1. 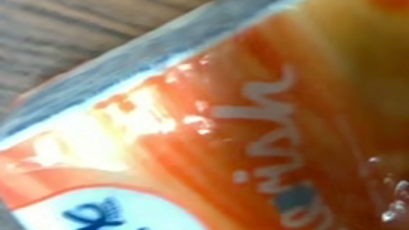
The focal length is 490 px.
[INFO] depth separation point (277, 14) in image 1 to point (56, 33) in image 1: 31mm
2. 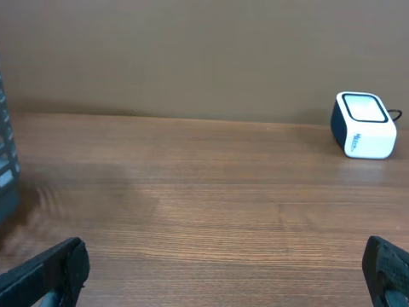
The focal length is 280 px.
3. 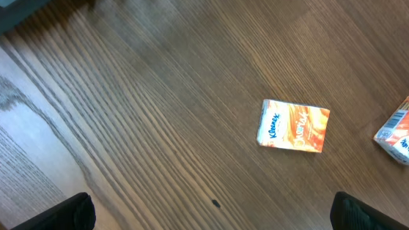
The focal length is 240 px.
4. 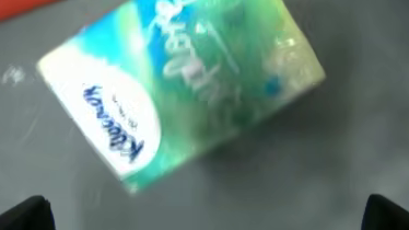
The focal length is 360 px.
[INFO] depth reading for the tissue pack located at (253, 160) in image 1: 72mm
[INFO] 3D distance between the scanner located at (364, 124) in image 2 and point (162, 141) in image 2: 363mm
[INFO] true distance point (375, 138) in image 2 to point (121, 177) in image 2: 428mm
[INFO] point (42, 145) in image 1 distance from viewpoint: 72mm
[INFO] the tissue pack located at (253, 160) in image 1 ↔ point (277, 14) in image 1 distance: 22mm
